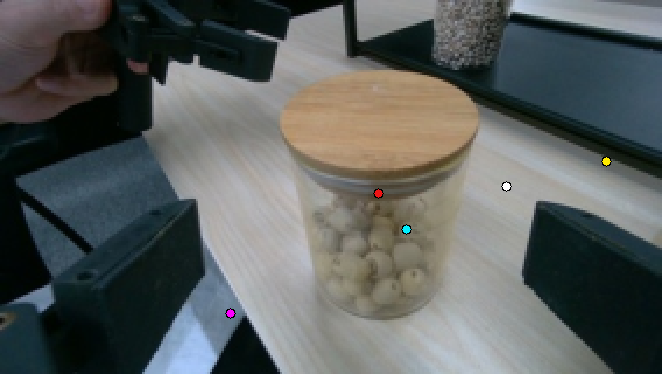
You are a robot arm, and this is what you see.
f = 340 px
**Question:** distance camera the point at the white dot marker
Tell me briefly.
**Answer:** It's roughly 0.21 meters from the lens.

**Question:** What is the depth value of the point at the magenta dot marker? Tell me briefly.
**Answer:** Roughly 0.17 meters.

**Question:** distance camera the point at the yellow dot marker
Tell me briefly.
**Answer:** About 0.22 meters from the camera.

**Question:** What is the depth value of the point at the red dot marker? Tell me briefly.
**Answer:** I'd say 0.11 meters.

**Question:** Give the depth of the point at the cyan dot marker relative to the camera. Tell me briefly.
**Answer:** The point at the cyan dot marker sits about 0.13 meters away.

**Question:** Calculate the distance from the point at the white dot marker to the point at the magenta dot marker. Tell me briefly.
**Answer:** roughly 0.18 meters

